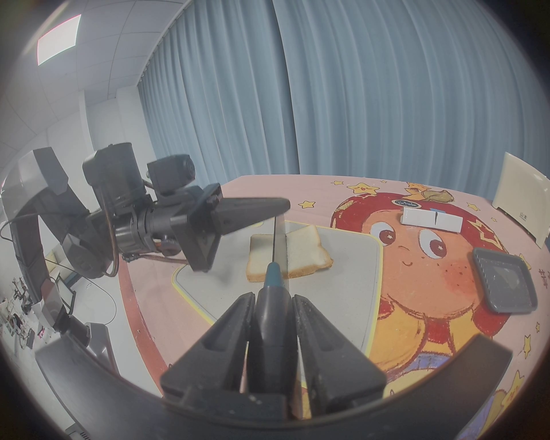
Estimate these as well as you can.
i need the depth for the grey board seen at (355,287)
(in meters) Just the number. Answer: 0.136
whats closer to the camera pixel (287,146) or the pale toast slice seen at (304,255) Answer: pale toast slice seen at (304,255)
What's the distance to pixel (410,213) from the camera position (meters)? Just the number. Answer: 0.192
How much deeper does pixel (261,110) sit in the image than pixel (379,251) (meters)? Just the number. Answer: 0.763
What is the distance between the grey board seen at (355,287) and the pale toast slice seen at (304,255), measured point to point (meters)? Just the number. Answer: 0.067
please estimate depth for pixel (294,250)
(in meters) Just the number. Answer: 0.184
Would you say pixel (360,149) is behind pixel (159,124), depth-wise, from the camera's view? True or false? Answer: false
